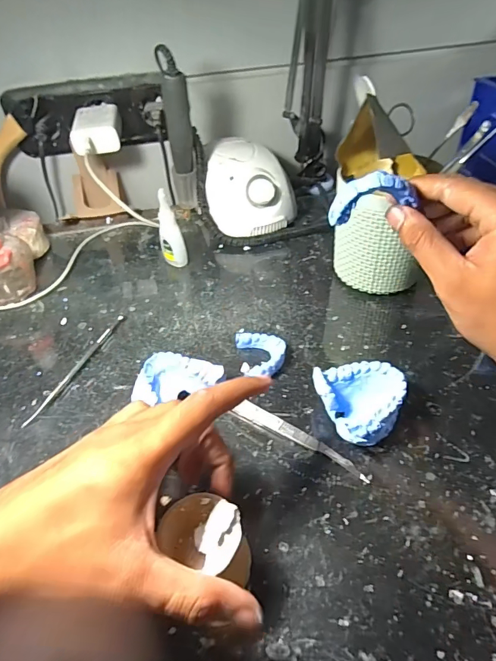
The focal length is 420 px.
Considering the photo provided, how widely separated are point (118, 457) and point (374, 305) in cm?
29.9

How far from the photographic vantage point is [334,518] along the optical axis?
0.891 ft

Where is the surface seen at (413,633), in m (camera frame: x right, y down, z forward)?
(0.089, 0.164, 0.225)

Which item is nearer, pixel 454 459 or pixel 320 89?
pixel 454 459

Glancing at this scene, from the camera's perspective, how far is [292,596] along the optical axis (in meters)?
0.240

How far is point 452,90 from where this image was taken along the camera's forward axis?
1.786ft

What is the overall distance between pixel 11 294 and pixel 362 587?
0.421 m

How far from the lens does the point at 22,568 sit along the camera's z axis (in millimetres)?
184

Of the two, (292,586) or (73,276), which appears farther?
(73,276)

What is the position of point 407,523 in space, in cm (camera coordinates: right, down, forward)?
(10.1, 12.3, 26.5)

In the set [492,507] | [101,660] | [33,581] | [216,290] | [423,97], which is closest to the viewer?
[33,581]

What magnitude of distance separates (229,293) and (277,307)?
55 mm

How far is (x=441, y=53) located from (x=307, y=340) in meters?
0.438

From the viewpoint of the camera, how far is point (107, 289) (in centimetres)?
46.2

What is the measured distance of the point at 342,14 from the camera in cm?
51.8

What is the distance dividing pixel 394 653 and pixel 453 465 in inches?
4.90

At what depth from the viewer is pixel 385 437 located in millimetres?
304

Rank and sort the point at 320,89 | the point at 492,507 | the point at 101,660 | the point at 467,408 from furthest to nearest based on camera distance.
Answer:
the point at 320,89, the point at 467,408, the point at 492,507, the point at 101,660

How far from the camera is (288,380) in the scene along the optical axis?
353 millimetres

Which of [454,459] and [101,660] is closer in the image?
[101,660]

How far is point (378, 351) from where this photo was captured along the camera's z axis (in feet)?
1.217

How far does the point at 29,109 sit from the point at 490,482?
1.947ft

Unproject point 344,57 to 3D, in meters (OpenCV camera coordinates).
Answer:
(0.125, -0.356, 0.545)
